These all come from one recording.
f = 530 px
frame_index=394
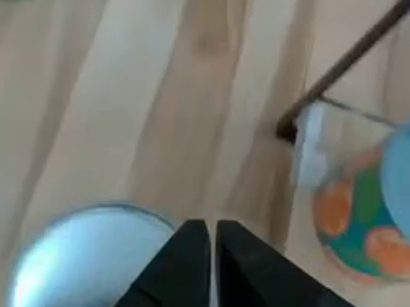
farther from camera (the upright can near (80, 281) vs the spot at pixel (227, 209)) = The spot at pixel (227, 209).
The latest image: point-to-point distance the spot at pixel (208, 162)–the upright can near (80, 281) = 13.3 cm.
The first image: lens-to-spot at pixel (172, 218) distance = 28.3 cm.
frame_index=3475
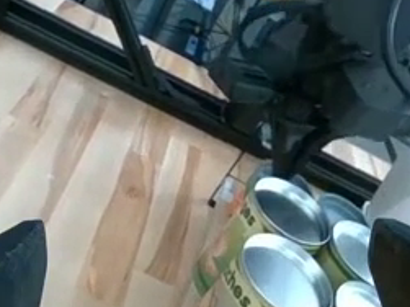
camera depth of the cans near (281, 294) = 33.3 cm.
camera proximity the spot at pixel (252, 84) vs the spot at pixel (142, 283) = The spot at pixel (252, 84).
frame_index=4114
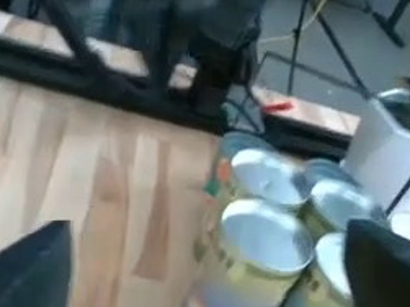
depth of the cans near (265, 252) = 35.3 cm.
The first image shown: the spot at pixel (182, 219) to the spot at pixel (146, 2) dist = 13.6 cm.
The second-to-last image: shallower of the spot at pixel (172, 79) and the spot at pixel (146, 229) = The spot at pixel (146, 229).
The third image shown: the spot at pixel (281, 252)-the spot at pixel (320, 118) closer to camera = The spot at pixel (281, 252).
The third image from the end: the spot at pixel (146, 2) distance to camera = 32.5 cm.
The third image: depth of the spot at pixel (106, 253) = 48.6 cm.
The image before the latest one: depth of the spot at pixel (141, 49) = 67.2 cm.
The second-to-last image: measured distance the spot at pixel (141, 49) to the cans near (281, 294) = 42.3 cm.
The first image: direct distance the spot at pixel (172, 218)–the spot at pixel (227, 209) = 3.2 cm.
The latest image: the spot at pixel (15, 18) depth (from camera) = 80.2 cm.
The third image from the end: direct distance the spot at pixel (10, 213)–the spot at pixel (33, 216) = 1.1 cm.
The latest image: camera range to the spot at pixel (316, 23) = 416.3 cm.
